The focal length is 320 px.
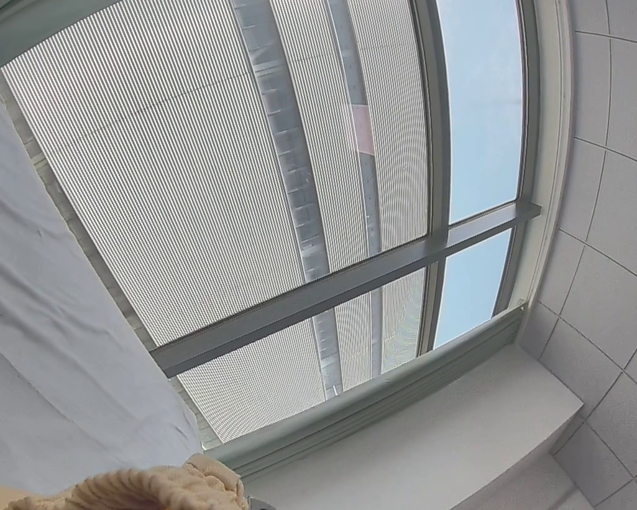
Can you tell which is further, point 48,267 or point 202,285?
point 202,285

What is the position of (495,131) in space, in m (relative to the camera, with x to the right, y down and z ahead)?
(1.076, -0.764, 1.901)

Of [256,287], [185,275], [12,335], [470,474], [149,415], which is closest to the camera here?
[12,335]

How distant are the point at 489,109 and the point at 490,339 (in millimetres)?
1609

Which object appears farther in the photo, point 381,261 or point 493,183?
point 493,183

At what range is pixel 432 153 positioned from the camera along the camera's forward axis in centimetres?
169.6

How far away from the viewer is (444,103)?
1.544 m

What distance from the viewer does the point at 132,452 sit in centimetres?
58.4

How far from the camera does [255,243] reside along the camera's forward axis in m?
1.414

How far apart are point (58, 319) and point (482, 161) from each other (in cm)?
220.0

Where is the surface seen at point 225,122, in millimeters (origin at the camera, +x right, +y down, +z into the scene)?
(-317, -499, 1156)

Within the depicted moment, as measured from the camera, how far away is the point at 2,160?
1.775 ft

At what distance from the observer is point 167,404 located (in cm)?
106.0

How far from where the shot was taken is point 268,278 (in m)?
1.519

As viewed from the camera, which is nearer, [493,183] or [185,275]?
[185,275]

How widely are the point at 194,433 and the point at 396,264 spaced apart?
133.1 centimetres

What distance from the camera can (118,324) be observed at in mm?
931

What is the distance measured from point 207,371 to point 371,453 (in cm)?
131.1

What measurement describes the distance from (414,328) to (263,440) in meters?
1.220

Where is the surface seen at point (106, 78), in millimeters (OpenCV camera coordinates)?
(-639, -624, 879)

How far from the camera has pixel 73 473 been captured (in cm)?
33.8

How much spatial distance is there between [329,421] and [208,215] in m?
1.419

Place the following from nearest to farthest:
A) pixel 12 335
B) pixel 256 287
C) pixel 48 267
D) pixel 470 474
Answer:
pixel 12 335, pixel 48 267, pixel 256 287, pixel 470 474
